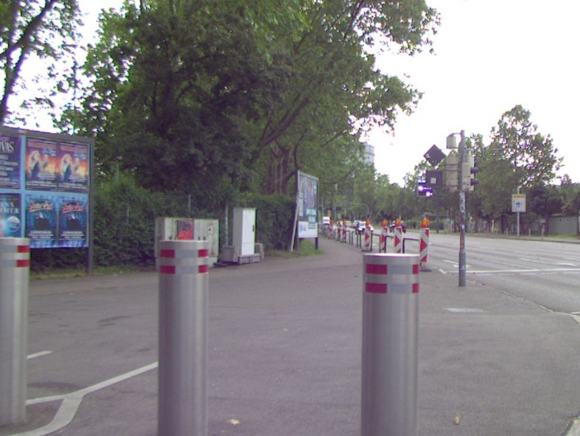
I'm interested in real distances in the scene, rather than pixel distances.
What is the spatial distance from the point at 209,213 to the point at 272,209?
5.08 m

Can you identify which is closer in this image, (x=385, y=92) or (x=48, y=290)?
(x=48, y=290)

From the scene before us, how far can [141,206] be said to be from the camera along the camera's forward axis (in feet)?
69.3

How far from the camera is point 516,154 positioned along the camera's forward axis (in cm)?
7211

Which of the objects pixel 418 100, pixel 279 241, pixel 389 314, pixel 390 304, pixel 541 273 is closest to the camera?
pixel 389 314

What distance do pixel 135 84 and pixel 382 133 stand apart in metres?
26.6

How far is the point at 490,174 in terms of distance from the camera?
77.5 meters

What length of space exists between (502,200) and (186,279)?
65769 millimetres

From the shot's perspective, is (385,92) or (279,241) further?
(385,92)

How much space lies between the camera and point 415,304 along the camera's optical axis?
1149 centimetres

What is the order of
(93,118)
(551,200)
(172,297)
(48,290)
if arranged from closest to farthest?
(172,297) → (48,290) → (93,118) → (551,200)

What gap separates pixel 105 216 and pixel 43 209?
9.93ft

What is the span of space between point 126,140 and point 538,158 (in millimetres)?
61030

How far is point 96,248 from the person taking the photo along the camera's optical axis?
19527 mm

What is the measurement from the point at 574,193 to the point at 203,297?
57.4 m

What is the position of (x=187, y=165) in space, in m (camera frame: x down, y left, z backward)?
(-1.72, 3.42, -23.35)

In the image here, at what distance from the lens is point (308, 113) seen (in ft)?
98.0

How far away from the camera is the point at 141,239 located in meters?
20.6

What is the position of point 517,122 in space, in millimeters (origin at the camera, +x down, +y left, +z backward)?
(-10560, -26042, -74528)

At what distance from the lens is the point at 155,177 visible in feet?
77.0

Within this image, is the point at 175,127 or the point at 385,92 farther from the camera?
the point at 385,92

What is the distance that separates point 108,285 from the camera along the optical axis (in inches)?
572

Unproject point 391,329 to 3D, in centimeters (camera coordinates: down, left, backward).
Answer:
(136, -129, -838)
